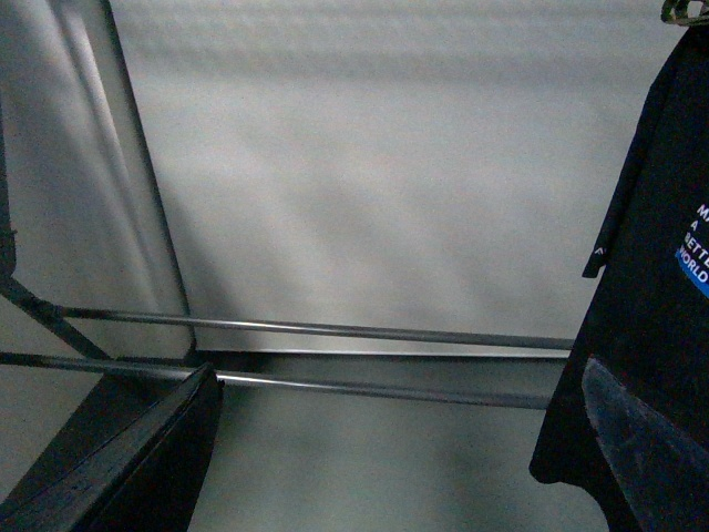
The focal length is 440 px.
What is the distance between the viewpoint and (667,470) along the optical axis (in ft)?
0.24

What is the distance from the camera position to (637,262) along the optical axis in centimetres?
53.4

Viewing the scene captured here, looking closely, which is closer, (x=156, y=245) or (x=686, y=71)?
(x=686, y=71)

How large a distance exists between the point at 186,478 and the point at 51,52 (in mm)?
1211

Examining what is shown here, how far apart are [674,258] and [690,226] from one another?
0.04 meters

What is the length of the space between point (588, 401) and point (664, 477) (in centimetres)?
2.1

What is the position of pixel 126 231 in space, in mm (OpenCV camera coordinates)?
(-625, -110, 1203)

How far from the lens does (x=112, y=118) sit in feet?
3.40

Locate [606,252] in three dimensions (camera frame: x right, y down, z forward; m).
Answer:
(0.338, -0.026, 0.589)

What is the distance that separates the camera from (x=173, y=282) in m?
1.35

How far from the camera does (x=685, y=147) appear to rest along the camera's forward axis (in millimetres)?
473

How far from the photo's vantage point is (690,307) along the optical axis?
1.517 ft

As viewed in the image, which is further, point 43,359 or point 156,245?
point 156,245

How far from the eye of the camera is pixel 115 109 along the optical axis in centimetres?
104.9

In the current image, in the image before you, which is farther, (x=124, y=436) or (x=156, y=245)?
(x=156, y=245)

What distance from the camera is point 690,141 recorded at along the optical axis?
465 mm

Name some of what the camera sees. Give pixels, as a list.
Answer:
- shirt (654, 300)

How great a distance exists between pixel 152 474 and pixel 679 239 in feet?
1.86
